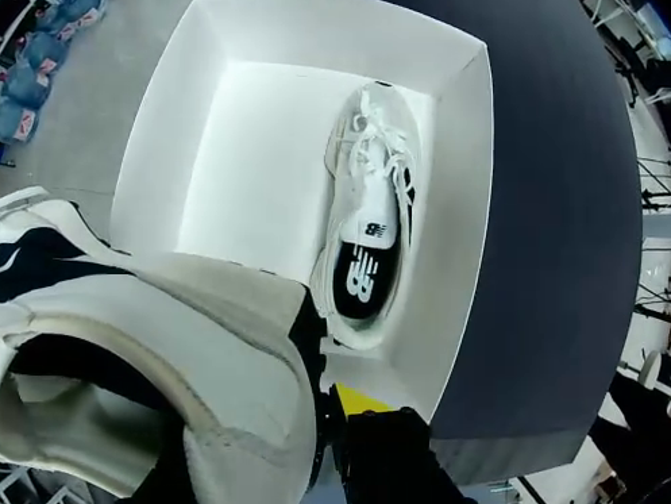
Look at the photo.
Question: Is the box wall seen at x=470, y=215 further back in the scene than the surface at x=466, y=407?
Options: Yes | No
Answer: No

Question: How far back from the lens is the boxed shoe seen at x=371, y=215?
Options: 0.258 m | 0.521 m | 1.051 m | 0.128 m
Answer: 0.258 m

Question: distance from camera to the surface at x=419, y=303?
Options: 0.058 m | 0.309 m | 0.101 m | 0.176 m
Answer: 0.309 m

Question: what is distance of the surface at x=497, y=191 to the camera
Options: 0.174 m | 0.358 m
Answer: 0.358 m

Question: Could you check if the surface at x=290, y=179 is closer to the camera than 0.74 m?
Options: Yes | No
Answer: Yes

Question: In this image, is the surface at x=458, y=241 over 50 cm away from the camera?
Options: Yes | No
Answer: No

